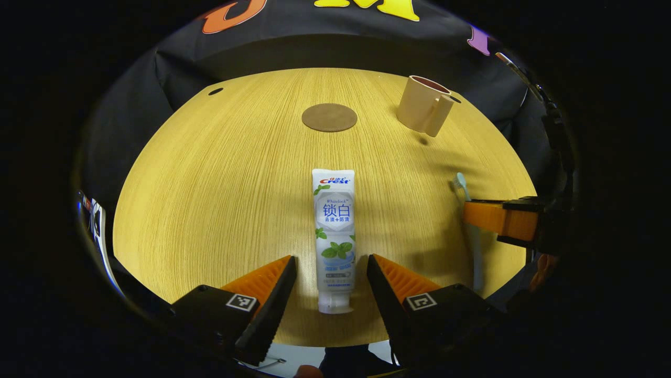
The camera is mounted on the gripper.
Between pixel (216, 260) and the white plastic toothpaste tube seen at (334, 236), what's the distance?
It comes to 12.1 centimeters.
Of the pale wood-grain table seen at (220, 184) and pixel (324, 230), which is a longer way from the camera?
The pale wood-grain table seen at (220, 184) is farther.
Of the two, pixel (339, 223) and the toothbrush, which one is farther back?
The toothbrush, I'd say.
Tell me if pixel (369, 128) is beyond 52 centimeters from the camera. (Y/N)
N
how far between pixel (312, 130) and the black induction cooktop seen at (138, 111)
I can't find the black induction cooktop in this picture.
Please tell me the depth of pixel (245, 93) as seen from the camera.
About 28.5 centimeters.
